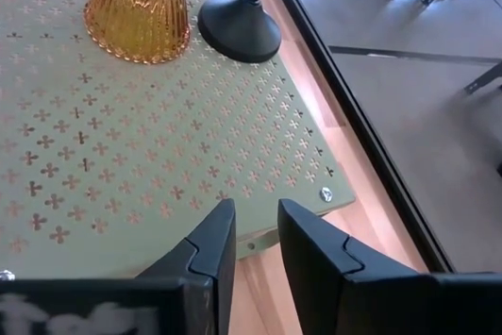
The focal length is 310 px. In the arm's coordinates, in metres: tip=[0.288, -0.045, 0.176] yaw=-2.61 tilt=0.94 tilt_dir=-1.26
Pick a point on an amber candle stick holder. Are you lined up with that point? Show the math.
Amber candle stick holder: at (137, 24)
Where the gripper would land if lowered vertically: (222, 257)
Error right in the image ≈ -0.064 m
Error up in the image ≈ 0.127 m
Image right, in the arm's axes = (cos(yaw), sin(yaw)) = (cos(-2.61), sin(-2.61)) = (-0.862, -0.507)
Image up, in the arm's axes = (-sin(yaw), cos(yaw)) = (0.507, -0.862)
Move = error right × image right + error up × image up = -0.064 × (-0.862, -0.507) + 0.127 × (0.507, -0.862) = (0.120, -0.077) m
New position = tip + move = (0.288, -0.045) + (0.120, -0.077) = (0.408, -0.122) m
Length of the move = √(0.120² + (-0.077)²) = 0.143 m
Lined up (within 0.02 m)? 0.143 ≥ 0.02, so no
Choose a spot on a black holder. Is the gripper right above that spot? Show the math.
Black holder: at (240, 31)
Where the gripper would land if lowered vertically: (222, 257)
Error right in the image ≈ 0.004 m
Error up in the image ≈ 0.160 m
Image right, in the arm's axes = (cos(yaw), sin(yaw)) = (cos(-2.61), sin(-2.61)) = (-0.862, -0.507)
Image up, in the arm's axes = (-sin(yaw), cos(yaw)) = (0.507, -0.862)
Move = error right × image right + error up × image up = 0.004 × (-0.862, -0.507) + 0.160 × (0.507, -0.862) = (0.078, -0.140) m
New position = tip + move = (0.288, -0.045) + (0.078, -0.140) = (0.366, -0.185) m
Length of the move = √(0.078² + (-0.140)²) = 0.160 m
Lined up (within 0.02 m)? 0.160 ≥ 0.02, so no
